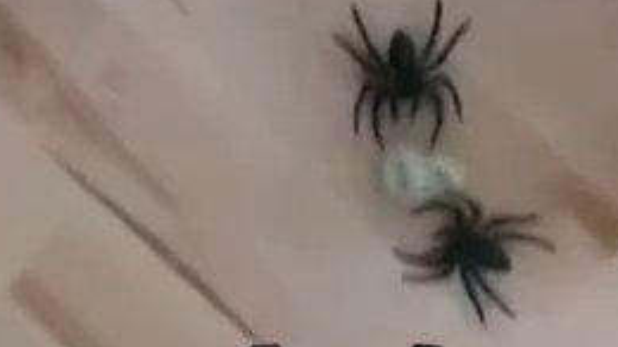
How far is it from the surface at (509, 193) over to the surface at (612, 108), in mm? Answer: 28 millimeters
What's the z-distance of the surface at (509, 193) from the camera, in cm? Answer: 18.0 centimeters
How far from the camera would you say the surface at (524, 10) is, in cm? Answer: 17.4 centimeters
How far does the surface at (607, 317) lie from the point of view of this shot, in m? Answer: 0.178 meters
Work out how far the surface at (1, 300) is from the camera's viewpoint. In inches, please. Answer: 8.8 inches
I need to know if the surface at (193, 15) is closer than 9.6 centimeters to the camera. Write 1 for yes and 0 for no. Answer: 0
